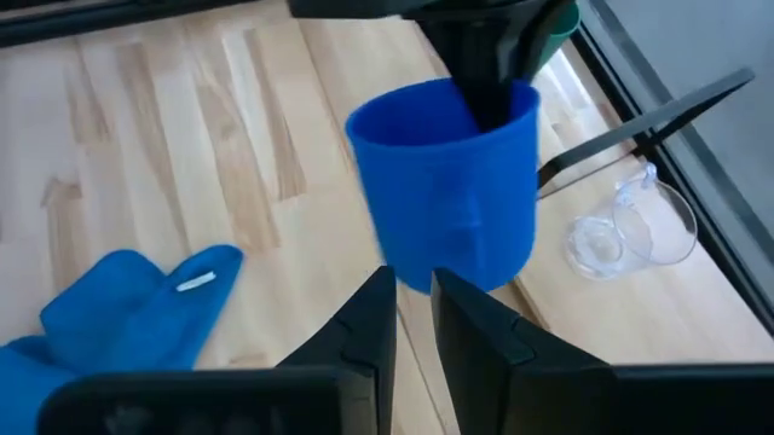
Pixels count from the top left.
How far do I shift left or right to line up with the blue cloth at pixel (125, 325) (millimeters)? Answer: Left: 241 mm
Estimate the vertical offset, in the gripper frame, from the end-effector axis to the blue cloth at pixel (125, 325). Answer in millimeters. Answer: Down: 156 mm
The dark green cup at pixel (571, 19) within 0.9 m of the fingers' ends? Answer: Yes
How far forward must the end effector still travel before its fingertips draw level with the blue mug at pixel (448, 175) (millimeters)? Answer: 44 mm
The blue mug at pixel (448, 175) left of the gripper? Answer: No
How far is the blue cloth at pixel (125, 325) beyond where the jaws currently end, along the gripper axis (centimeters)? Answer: 19.2 cm
